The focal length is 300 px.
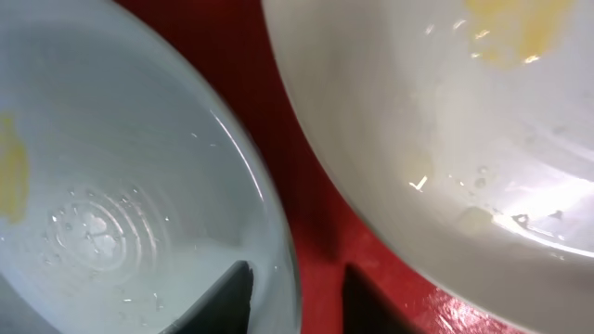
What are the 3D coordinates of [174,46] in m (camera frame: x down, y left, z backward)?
(-0.038, 0.038, -0.096)

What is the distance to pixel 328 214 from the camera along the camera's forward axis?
103mm

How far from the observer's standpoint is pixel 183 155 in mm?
98

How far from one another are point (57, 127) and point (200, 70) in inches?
2.18

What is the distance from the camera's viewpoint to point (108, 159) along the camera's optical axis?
10.4 cm

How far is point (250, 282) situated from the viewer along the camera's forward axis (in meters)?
0.087

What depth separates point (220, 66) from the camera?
0.095m

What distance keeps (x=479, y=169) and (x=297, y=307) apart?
0.079 metres

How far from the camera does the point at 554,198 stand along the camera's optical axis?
0.082 m

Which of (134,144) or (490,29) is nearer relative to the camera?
(490,29)

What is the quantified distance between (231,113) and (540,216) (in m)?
0.095

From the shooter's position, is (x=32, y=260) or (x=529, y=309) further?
(x=32, y=260)

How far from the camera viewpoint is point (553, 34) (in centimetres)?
7.1

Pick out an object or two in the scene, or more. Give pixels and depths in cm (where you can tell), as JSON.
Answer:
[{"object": "smeared white plate", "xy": [445, 139], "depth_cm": 8.3}, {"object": "red tray", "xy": [278, 93]}]

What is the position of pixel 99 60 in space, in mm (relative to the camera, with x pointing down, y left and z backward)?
(-33, 60, -92)

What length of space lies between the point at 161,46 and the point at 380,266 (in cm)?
10.1

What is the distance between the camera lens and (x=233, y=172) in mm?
96

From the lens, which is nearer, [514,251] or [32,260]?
[514,251]
